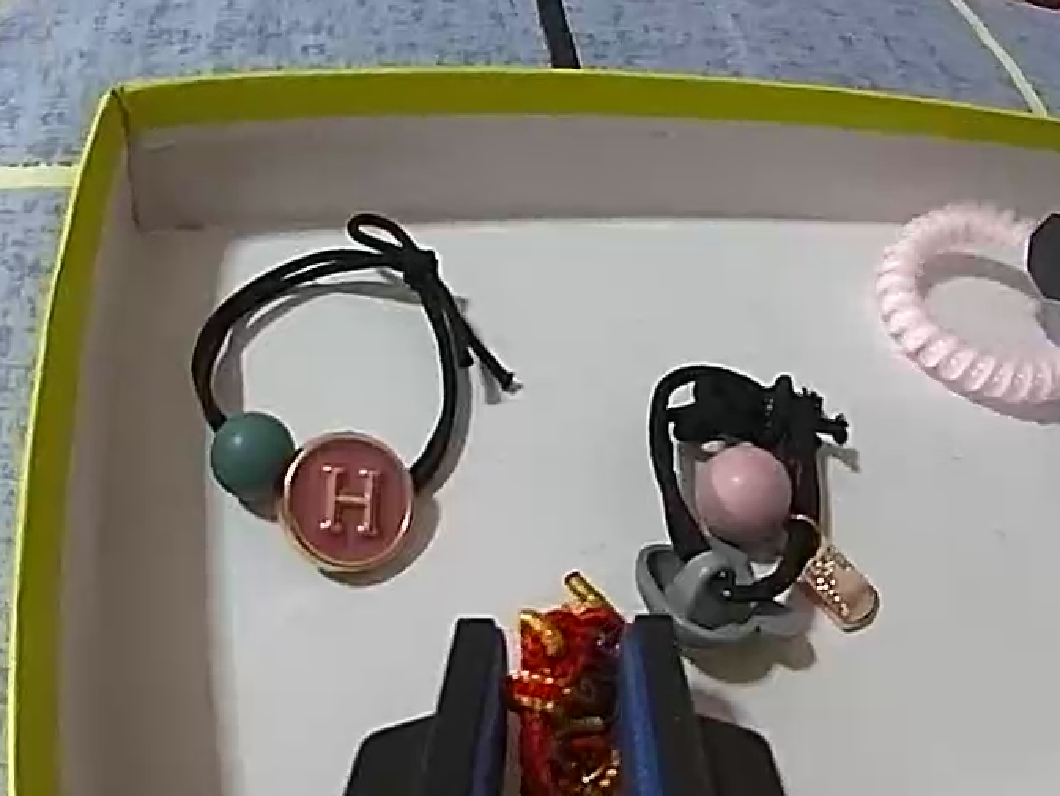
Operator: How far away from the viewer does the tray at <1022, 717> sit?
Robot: 14.3 cm
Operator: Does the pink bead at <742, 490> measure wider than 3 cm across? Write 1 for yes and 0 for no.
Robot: 0
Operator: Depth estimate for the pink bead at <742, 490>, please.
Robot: 14.4 cm
